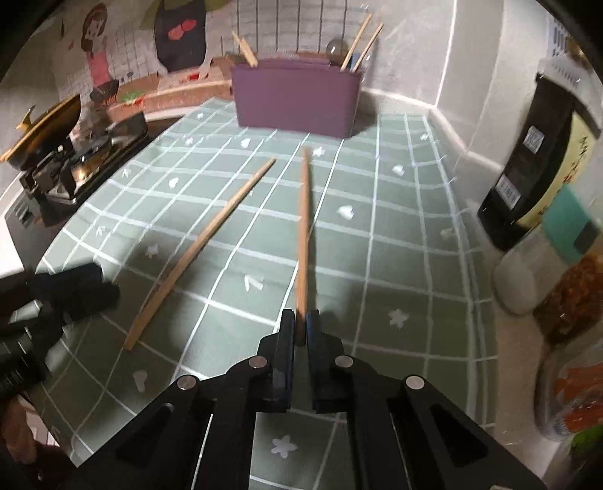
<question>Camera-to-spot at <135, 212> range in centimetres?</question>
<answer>The camera sees the spot at <135, 212> at a depth of 20.1 centimeters.</answer>
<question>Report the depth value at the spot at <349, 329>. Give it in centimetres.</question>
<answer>The spot at <349, 329> sits 13.7 centimeters from the camera.</answer>
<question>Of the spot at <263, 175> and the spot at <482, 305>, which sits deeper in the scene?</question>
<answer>For the spot at <263, 175> versus the spot at <482, 305>, the deeper object is the spot at <263, 175>.</answer>
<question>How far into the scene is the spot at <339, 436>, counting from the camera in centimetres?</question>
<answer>The spot at <339, 436> lies at roughly 9.8 centimeters from the camera.</answer>
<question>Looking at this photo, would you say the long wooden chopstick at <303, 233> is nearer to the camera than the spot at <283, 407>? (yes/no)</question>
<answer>No.</answer>
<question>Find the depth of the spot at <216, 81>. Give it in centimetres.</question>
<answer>Measured from the camera, the spot at <216, 81> is 37.6 centimeters away.</answer>
